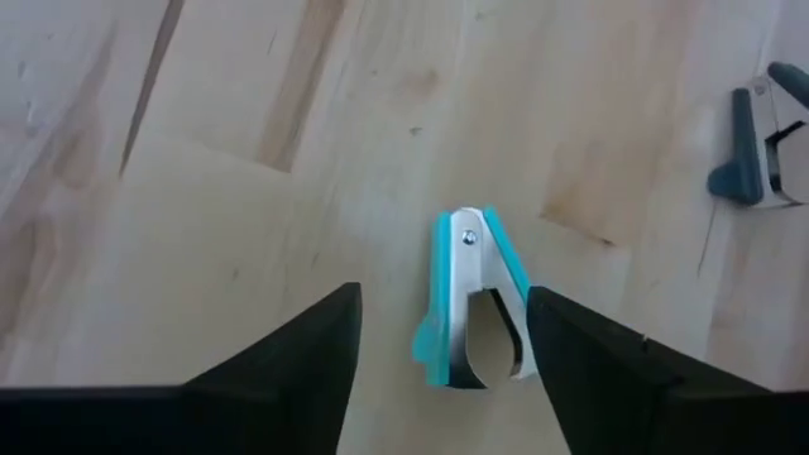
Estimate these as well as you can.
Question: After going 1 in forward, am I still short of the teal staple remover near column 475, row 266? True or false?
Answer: false

